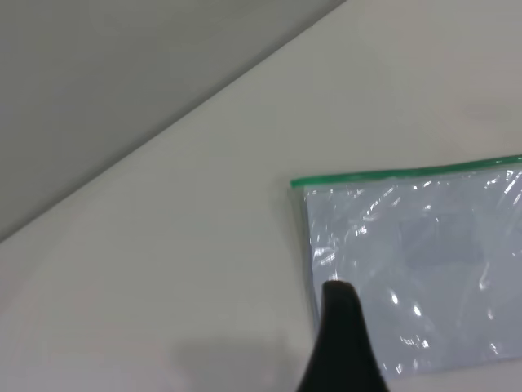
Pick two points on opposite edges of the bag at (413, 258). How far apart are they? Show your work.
Real span ~ 23.8 cm
Edge pixels: (404, 170), (425, 374)
Apparent span = sqrt((425 - 404)**2 + (374 - 170)**2) = 205 px
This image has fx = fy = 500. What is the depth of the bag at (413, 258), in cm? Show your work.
Depth = focal length * real span / apparent span = 500 * 23.8 / 205 = 58.0 cm
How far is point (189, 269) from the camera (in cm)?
57.8
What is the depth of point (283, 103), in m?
0.65
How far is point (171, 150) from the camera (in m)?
0.62
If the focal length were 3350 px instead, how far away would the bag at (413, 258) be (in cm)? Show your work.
Depth = focal length * real span / apparent span = 3350 * 23.8 / 205 = 388.9 cm
